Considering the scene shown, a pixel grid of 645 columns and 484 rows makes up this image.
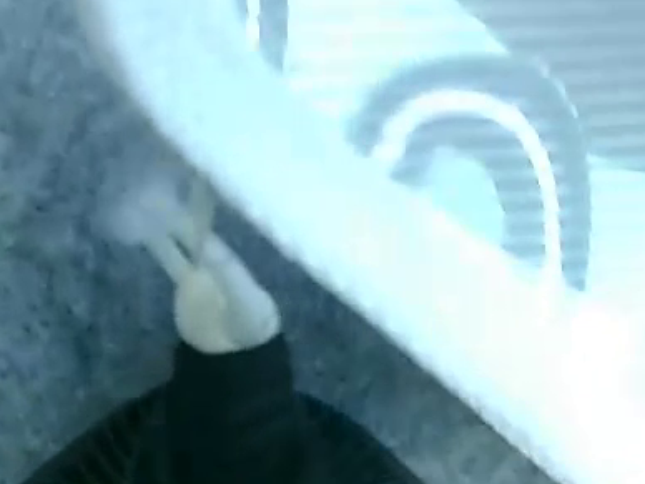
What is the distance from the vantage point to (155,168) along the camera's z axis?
126 mm

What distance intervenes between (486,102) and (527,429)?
5.6 cm

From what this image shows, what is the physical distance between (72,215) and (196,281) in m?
0.027

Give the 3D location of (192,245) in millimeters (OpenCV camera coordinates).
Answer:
(-22, 1, 123)

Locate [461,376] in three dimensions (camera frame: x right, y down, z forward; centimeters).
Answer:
(2.3, 2.3, 12.7)

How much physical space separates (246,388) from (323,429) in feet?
0.044

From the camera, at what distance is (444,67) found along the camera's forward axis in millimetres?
131

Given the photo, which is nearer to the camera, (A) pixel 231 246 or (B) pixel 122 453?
(B) pixel 122 453

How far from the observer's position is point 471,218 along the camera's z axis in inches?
5.12

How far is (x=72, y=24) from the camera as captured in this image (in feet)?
0.416

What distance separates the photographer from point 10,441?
122 mm

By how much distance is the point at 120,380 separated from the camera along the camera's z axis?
0.408 feet

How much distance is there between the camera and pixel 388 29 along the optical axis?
131mm

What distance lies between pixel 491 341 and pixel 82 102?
0.263ft

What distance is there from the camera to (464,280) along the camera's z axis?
12.8cm

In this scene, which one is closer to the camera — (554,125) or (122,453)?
(122,453)

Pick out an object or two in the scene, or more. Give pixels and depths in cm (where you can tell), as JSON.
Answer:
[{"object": "pouch", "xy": [431, 215], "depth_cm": 12.9}, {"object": "white cord", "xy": [213, 306]}]

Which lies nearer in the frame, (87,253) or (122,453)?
(122,453)
